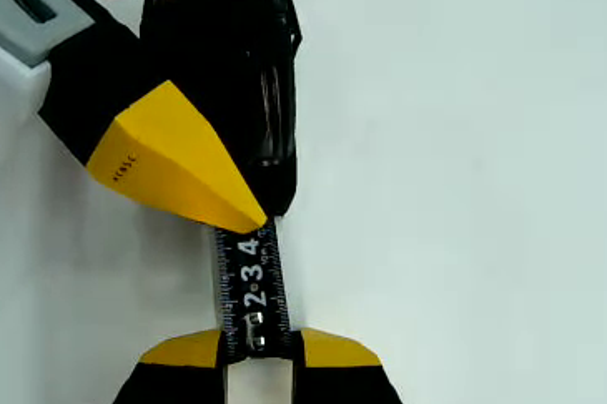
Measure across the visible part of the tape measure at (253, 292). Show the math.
Actual size ≈ 2.1 cm
Edges: (220, 297), (283, 288)
Apparent size = √((283 - 220)² + (297 - 288)²) = 64 px
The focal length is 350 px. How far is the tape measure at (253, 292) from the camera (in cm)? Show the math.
Distance = focal length · actual size / apparent size = 350 · 2.1 / 64 = 11.5 cm
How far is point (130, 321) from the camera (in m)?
0.13
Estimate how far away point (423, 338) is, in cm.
11.8
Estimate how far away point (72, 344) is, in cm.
12.3
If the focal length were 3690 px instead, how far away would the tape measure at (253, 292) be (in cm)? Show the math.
Distance = focal length · actual size / apparent size = 3690 · 2.1 / 64 = 121.1 cm
